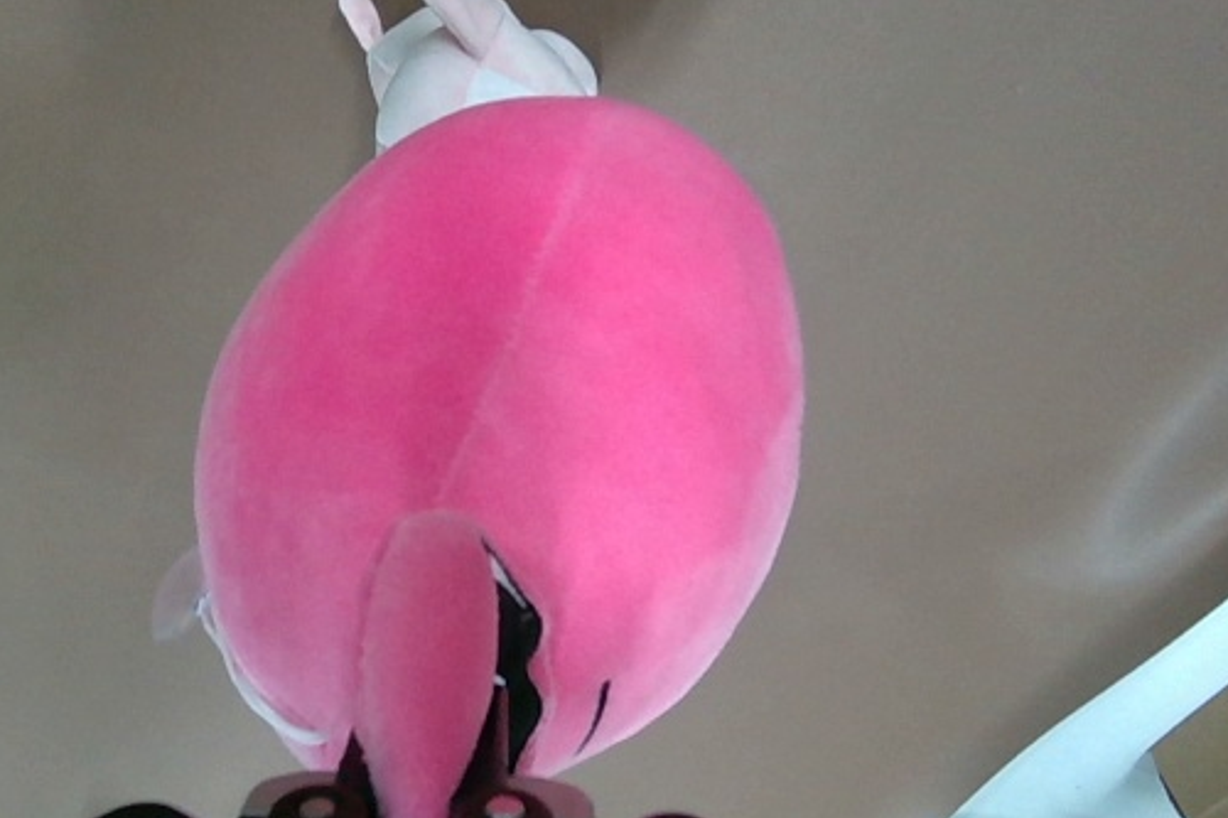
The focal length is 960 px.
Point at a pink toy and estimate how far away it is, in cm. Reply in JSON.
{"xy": [516, 367], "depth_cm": 17.9}
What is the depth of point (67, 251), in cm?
63.4
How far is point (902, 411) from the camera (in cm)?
59.4
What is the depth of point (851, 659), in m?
0.711
